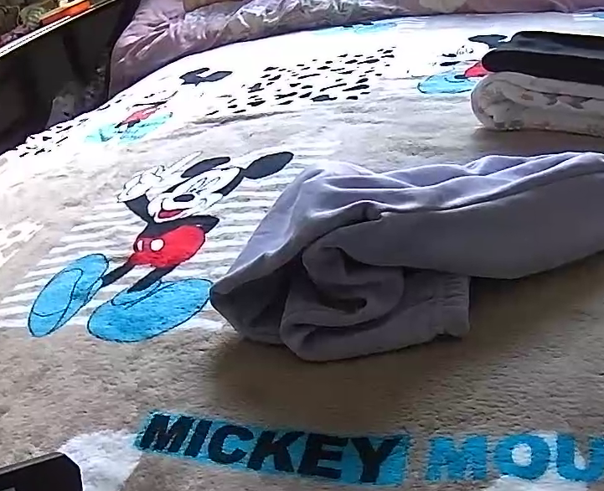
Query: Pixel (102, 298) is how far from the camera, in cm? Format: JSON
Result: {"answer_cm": 53.8}
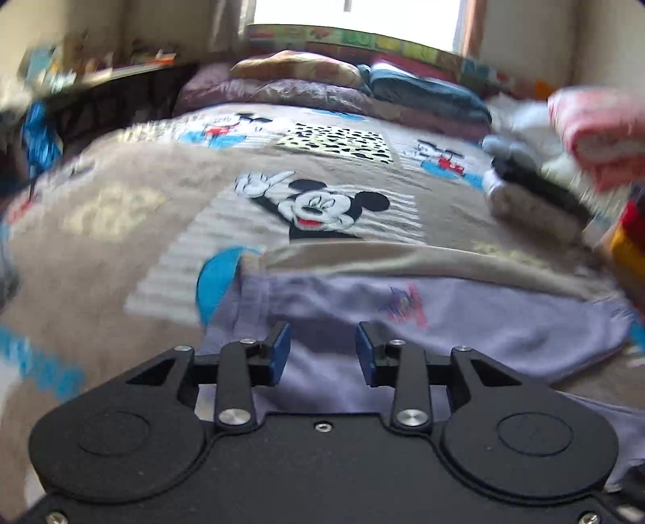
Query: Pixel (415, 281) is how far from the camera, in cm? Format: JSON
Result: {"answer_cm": 29.3}
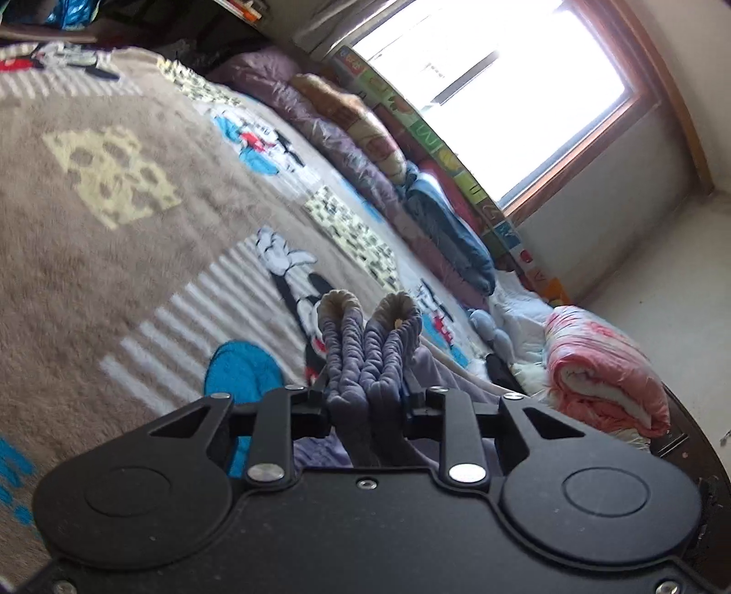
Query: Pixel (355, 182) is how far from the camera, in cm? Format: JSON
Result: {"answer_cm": 112.6}
